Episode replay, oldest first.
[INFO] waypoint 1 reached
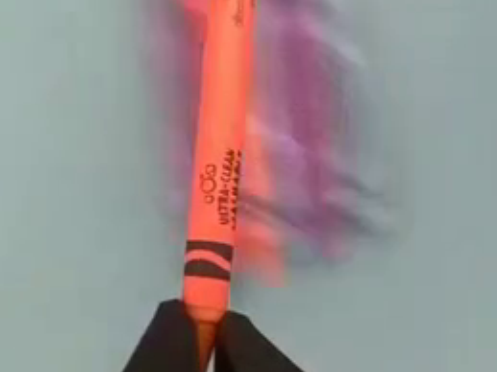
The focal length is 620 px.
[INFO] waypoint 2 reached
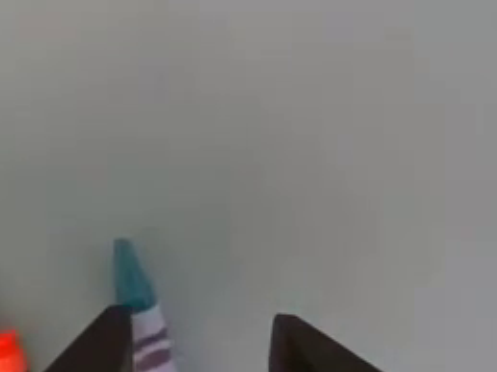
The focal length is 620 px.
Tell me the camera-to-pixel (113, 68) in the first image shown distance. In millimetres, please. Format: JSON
{"value_mm": 172}
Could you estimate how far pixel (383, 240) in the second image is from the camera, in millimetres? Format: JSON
{"value_mm": 109}
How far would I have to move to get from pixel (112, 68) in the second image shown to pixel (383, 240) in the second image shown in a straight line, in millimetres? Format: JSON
{"value_mm": 53}
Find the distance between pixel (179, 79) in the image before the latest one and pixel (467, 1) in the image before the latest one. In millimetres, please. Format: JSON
{"value_mm": 77}
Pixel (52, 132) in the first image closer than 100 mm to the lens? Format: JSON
{"value": false}
